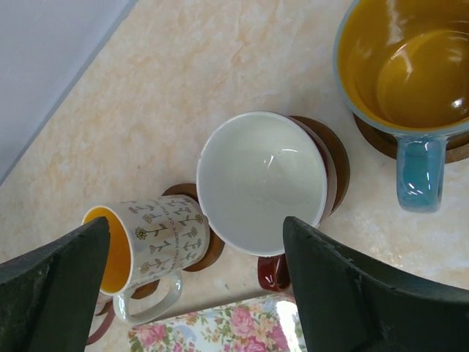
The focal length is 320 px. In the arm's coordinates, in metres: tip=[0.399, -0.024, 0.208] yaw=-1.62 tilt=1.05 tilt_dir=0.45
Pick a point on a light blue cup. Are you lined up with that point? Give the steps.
Light blue cup: at (425, 51)
Going straight down, the gripper lands at: (320, 201)
Offset right in the picture ≈ 0.077 m
Offset up in the picture ≈ 0.115 m
Picture right, in the arm's axes = (cos(yaw), sin(yaw)) = (cos(-1.62), sin(-1.62)) = (-0.049, -0.999)
Picture up, in the arm's axes = (-sin(yaw), cos(yaw)) = (0.999, -0.049)
Move = offset right × picture right + offset up × picture up = 0.077 × (-0.049, -0.999) + 0.115 × (0.999, -0.049) = (0.111, -0.083) m
New position = tip + move = (0.399, -0.024) + (0.111, -0.083) = (0.510, -0.107) m
Distance to move = √(0.111² + (-0.083)²) = 0.139 m
Lined up (within 0.02 m)? 0.139 ≥ 0.02, so no
